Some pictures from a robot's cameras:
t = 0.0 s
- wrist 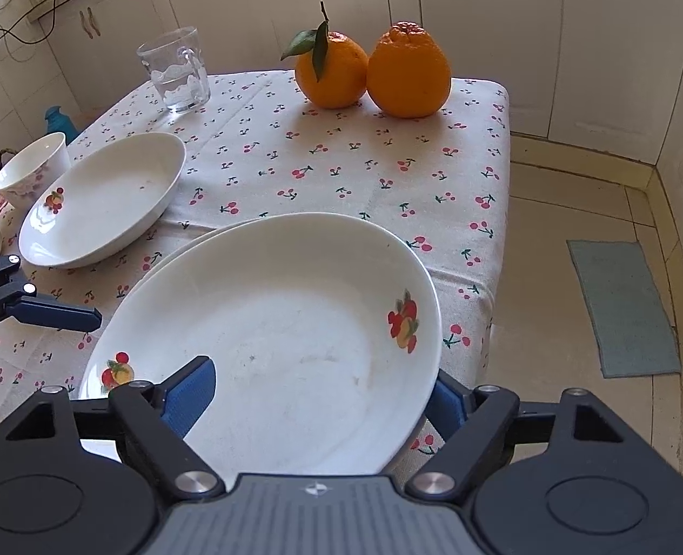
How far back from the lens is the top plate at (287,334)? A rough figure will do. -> 19 cm
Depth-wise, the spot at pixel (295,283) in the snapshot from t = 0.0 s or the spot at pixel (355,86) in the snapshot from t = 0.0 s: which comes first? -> the spot at pixel (295,283) in the snapshot from t = 0.0 s
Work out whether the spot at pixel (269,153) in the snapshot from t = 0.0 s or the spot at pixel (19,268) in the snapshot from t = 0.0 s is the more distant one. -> the spot at pixel (269,153) in the snapshot from t = 0.0 s
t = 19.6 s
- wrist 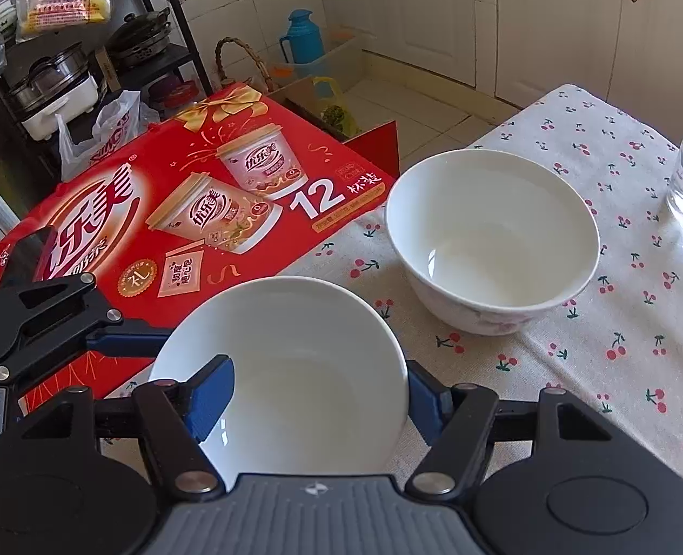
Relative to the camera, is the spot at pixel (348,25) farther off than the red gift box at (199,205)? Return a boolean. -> true
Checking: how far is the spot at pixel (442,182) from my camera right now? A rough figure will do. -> 22 cm
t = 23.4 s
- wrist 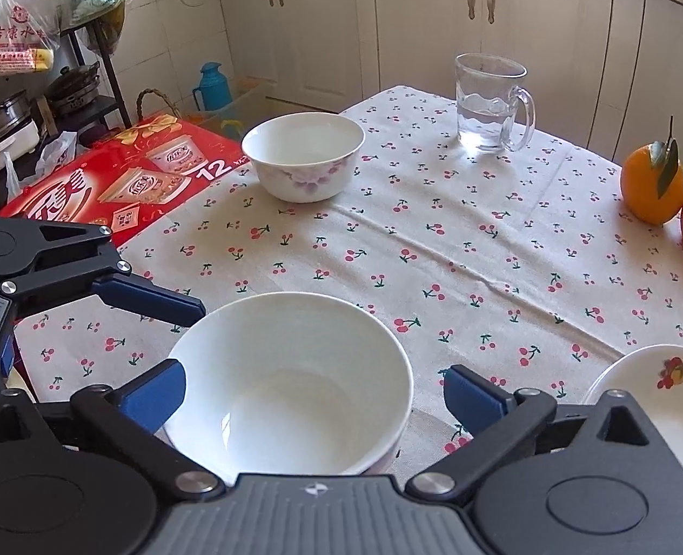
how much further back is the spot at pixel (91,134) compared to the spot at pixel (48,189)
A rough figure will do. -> 73 cm
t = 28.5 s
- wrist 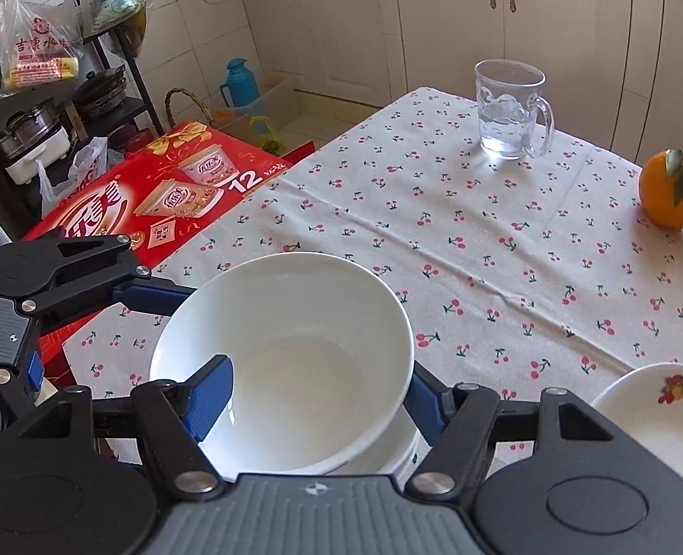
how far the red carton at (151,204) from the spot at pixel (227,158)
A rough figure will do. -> 13 cm
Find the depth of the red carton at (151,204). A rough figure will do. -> 51 cm
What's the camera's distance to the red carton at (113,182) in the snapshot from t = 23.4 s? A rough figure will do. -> 48 cm
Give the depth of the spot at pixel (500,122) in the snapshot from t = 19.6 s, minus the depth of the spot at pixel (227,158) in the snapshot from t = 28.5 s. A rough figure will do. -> 64 cm
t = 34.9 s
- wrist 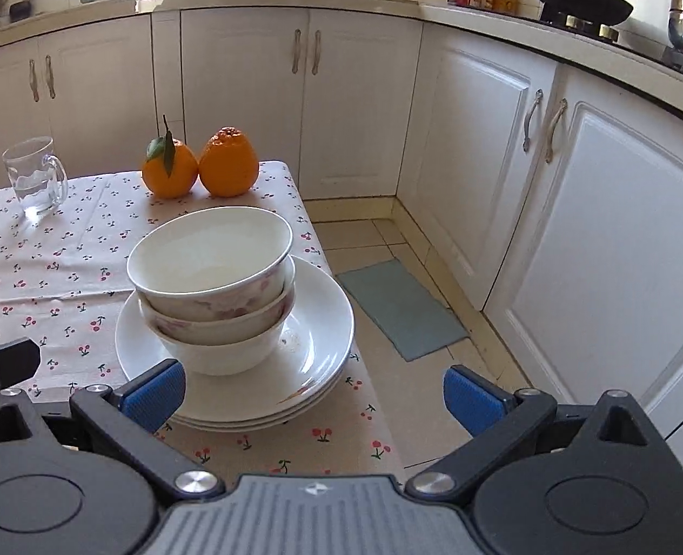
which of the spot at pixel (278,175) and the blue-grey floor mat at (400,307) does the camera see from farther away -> the blue-grey floor mat at (400,307)
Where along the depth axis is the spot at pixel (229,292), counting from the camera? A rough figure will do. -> 21 cm
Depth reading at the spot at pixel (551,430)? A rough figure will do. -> 8 cm
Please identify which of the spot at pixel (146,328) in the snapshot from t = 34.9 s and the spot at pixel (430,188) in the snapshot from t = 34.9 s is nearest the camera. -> the spot at pixel (146,328) in the snapshot from t = 34.9 s
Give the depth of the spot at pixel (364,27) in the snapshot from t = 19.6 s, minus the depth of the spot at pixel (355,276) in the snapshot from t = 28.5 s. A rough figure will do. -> 122 cm
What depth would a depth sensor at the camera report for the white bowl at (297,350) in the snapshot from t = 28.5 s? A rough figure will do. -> 17 cm
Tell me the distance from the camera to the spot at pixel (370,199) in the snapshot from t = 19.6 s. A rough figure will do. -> 31 cm
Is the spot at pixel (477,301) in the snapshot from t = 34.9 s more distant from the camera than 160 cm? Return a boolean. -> false
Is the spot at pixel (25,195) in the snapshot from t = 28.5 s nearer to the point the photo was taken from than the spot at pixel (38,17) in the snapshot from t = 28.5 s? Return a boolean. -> false
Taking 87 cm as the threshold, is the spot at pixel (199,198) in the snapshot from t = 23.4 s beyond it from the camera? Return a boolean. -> false
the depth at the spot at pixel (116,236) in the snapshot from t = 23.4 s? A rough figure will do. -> 39 cm
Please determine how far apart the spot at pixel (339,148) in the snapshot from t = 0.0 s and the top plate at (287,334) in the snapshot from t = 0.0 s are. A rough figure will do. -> 20 cm
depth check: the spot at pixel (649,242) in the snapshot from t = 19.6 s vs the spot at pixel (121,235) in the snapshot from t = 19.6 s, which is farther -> the spot at pixel (121,235) in the snapshot from t = 19.6 s
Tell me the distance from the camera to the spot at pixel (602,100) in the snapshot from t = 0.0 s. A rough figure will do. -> 86 cm
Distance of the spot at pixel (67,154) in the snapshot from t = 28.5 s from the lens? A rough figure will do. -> 100 cm
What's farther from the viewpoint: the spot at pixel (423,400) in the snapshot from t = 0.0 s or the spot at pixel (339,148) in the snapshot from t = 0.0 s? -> the spot at pixel (339,148) in the snapshot from t = 0.0 s
